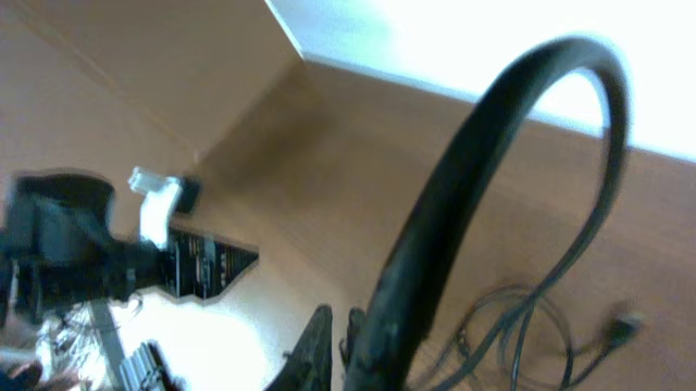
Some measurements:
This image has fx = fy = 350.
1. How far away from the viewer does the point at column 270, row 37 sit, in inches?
roughly 37.4 in
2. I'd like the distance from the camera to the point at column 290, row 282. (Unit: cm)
roughly 62.1 cm
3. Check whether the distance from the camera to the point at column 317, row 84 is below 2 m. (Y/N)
Y
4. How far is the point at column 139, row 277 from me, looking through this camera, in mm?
roughly 342 mm
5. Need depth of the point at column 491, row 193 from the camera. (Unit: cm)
roughly 55.0 cm
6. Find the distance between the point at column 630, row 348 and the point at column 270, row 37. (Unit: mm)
roughly 969 mm
